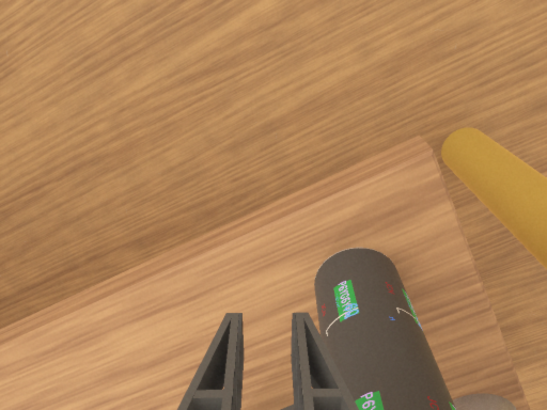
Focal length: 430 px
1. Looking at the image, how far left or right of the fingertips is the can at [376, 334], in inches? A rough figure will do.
Approximately 2 inches to the right.
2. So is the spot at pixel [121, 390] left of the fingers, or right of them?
It's left for the spot at pixel [121, 390].
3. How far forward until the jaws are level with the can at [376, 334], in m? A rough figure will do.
About 0.06 metres along the axis.
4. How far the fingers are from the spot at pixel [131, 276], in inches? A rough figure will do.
It measures 8 inches.
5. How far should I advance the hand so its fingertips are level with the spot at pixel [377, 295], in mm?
I'd say 84 millimetres.
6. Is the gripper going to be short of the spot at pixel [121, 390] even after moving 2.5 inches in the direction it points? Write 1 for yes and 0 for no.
1
